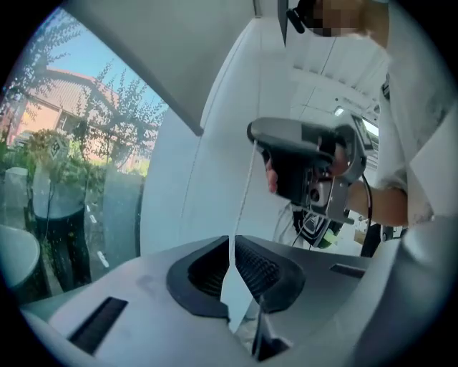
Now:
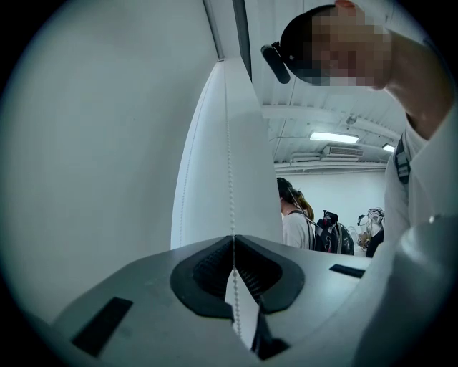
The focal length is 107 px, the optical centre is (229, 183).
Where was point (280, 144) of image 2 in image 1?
[304, 113]
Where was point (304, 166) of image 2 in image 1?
hidden
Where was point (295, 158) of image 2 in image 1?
hidden
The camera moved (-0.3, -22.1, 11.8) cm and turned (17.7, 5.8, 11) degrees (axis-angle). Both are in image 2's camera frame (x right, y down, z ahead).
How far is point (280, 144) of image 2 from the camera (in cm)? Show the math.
In image 1: (304, 113)
Lens distortion: too large to triangulate
Estimated depth ≈ 202.3 cm
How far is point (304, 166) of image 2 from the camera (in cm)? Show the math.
In image 1: hidden, so can't triangulate
Estimated depth ≈ 215.3 cm
